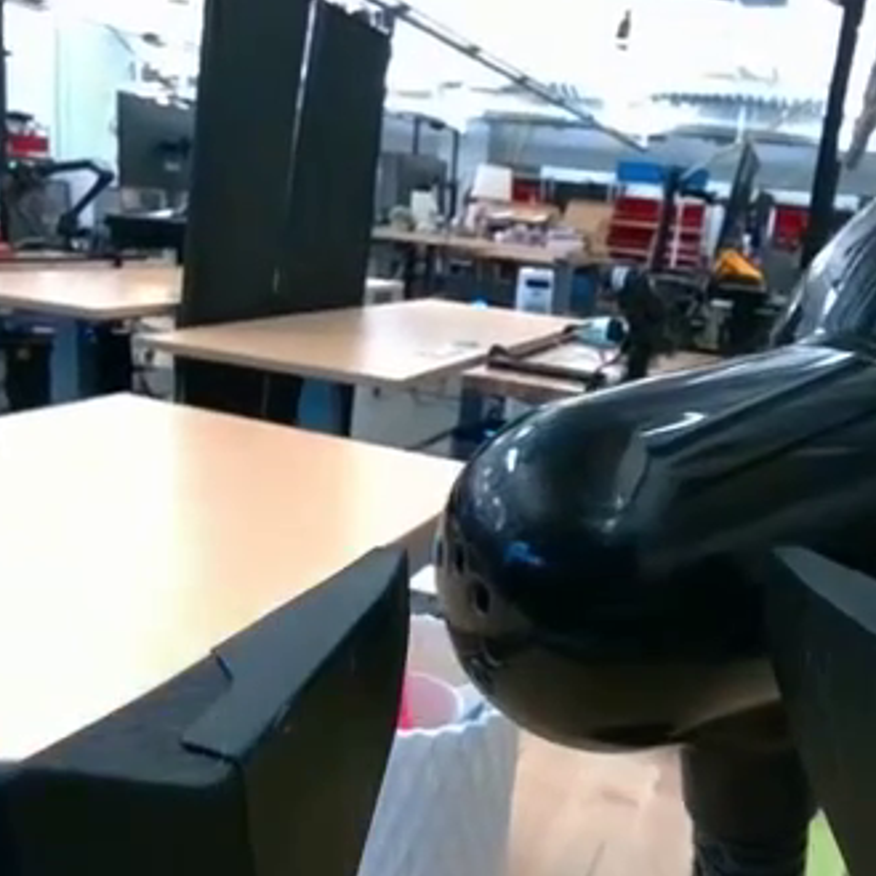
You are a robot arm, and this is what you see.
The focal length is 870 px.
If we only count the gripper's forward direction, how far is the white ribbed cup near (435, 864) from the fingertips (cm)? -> 19.8 cm
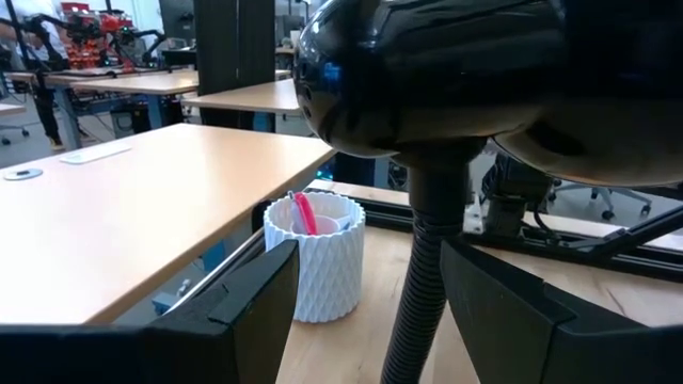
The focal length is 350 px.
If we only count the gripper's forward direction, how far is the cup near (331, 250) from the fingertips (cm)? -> 21.8 cm
